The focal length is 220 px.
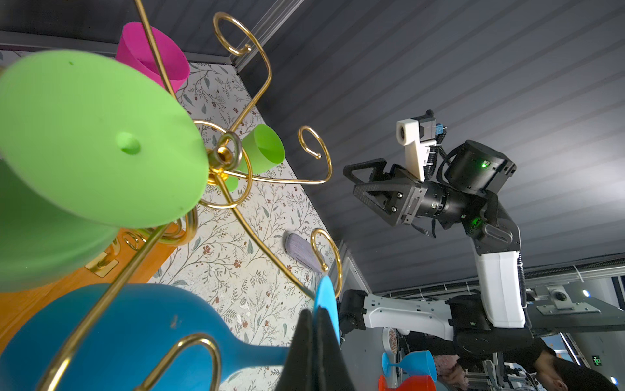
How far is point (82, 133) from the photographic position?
3.30 inches

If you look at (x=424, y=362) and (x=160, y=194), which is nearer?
(x=160, y=194)

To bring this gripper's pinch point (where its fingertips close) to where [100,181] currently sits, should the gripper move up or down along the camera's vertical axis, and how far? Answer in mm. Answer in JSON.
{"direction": "up", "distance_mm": 56}

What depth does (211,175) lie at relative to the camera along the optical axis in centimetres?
13.8

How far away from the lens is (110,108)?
0.310 feet

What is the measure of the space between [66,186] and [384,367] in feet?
3.352

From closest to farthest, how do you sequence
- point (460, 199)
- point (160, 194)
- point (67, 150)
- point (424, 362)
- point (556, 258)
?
point (67, 150) → point (160, 194) → point (460, 199) → point (556, 258) → point (424, 362)

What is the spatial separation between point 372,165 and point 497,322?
37.0 centimetres

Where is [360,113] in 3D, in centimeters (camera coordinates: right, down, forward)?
(14.9, -23.9, 68.4)

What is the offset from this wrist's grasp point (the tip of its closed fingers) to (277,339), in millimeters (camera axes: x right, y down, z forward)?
(-81, 257, 409)

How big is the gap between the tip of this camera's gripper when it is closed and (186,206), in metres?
0.081

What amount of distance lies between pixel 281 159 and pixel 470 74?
20.38 inches

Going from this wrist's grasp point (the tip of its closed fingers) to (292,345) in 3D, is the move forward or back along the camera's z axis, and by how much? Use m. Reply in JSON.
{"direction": "back", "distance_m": 0.022}

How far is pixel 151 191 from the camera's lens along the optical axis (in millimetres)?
100

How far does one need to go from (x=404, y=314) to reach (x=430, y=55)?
0.612 meters

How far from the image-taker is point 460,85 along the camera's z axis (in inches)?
22.32

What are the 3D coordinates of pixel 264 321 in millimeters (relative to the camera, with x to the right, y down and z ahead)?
(-109, 265, 493)

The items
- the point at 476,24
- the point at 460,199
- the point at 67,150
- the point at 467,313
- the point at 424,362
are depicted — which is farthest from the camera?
the point at 424,362

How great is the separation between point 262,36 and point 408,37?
1.427 ft

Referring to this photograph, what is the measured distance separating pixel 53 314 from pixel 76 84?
0.125 m

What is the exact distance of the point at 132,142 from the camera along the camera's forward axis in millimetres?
101

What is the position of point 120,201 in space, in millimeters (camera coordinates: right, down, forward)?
(-78, 2, 88)

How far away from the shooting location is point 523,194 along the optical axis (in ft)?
1.993

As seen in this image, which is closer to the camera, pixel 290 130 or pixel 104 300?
pixel 104 300

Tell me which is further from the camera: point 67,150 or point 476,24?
point 476,24

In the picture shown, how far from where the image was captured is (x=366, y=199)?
12.56 inches
